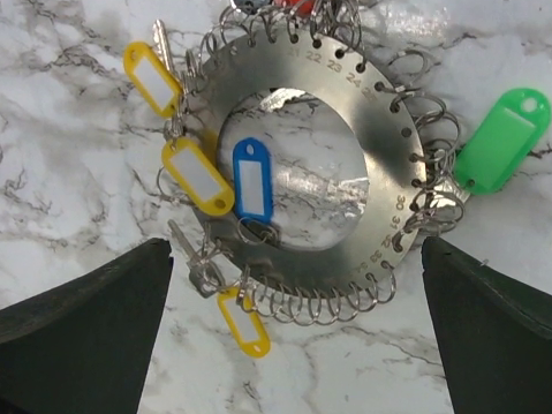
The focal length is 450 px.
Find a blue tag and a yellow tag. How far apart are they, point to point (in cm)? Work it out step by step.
Blue tag: at (251, 157), depth ≈ 24.0 cm
Yellow tag: at (187, 163), depth ≈ 23.9 cm
Offset in the image plane ≈ 3.4 cm
Depth offset = 24.0 - 23.9 = 0.1 cm
Straight-line distance = √(offset in the image plane² + depth offset²) = √(3.4² + 0.1²) = 3.4 cm
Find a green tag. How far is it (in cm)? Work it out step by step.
Pixel: (518, 121)
Edges: (467, 190), (539, 92)
Apparent size = √((539 - 467)² + (190 - 92)²) = 122 px
Physical size ≈ 4.8 cm
Depth = focal length · physical size / apparent size = 450 · 4.8 / 122 = 17.7 cm
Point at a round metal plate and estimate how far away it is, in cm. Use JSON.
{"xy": [243, 69], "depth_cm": 21.9}
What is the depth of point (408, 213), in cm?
20.5
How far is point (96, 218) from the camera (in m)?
0.31
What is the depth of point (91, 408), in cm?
9.6
